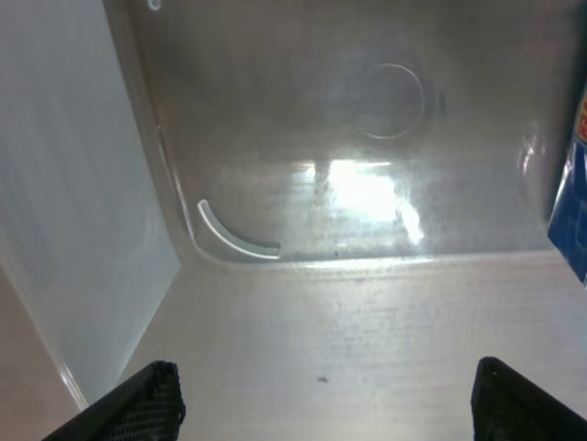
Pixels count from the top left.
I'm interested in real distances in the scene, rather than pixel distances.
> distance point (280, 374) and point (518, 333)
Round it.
That's roughly 9 cm.
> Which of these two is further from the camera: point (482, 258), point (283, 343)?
I think point (283, 343).
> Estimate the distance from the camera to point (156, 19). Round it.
I'd say 12 cm.
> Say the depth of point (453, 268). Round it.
Somewhere near 15 cm.
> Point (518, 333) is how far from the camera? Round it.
Looks like 16 cm.
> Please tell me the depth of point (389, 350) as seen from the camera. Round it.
The camera is 17 cm from point (389, 350).
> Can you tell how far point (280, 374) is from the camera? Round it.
Somewhere near 18 cm.
